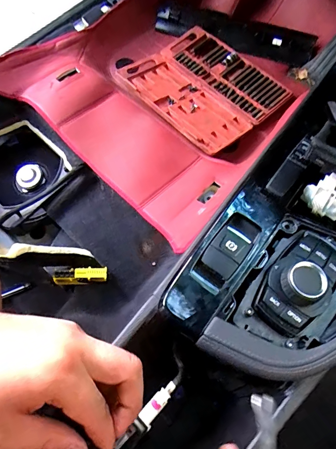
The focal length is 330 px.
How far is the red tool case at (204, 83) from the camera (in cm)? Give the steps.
Opposite edges: (115, 74), (292, 95)
Physical span ≈ 41.6 cm
Span in the image = √((292 - 115)² + (95 - 74)²) = 178 px
Distance from the camera = focal length × physical span / span in the image = 330 × 41.6 / 178 = 77.1 cm
